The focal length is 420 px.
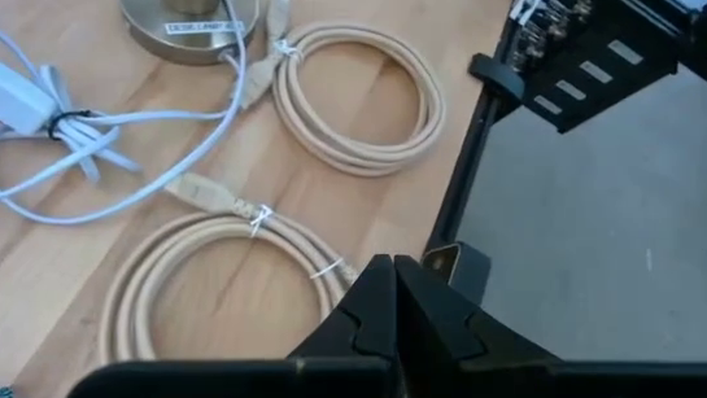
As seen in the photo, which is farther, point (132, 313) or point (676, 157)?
point (676, 157)

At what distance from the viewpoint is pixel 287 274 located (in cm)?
27.1

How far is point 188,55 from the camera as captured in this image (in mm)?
290

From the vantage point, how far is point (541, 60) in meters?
0.579

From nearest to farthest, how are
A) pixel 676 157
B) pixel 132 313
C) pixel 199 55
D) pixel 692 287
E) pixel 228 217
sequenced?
1. pixel 132 313
2. pixel 228 217
3. pixel 199 55
4. pixel 692 287
5. pixel 676 157

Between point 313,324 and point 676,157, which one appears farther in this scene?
point 676,157

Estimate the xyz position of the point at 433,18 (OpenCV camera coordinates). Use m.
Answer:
(0.077, -0.173, 0.400)

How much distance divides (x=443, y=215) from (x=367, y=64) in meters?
0.142

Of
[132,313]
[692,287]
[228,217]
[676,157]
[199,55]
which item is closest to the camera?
[132,313]

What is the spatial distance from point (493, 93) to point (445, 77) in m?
0.053

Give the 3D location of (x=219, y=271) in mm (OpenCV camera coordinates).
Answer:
(-82, 45, 258)

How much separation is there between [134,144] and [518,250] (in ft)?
4.282

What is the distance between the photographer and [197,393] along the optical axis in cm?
3.6

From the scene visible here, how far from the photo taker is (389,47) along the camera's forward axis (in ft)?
1.170

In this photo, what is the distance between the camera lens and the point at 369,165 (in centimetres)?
31.2

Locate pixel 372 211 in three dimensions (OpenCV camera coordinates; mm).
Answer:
(14, 9, 307)

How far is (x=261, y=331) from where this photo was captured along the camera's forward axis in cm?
25.5

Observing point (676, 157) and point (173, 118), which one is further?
point (676, 157)

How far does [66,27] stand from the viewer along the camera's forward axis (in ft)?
0.915

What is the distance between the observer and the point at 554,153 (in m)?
1.572

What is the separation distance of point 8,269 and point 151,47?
0.164m

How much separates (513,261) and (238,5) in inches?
48.89

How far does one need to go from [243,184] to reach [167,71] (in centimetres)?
9.8
